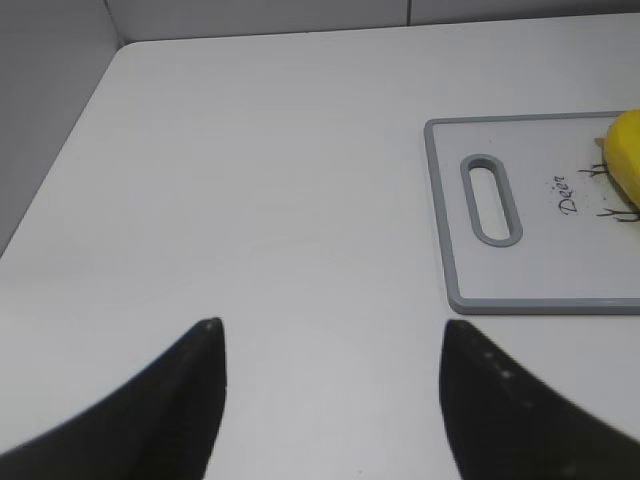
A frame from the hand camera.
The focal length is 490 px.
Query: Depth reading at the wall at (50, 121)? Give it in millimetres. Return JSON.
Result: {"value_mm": 522}
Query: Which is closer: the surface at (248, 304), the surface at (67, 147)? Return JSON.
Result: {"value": "surface at (248, 304)"}
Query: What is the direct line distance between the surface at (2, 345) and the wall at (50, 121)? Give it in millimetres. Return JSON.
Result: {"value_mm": 248}
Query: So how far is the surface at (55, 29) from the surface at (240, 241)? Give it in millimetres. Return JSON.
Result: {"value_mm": 327}
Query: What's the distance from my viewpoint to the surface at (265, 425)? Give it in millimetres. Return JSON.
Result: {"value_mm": 330}
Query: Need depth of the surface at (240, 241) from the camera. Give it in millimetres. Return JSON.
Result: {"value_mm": 434}
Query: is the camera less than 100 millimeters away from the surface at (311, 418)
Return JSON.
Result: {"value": false}
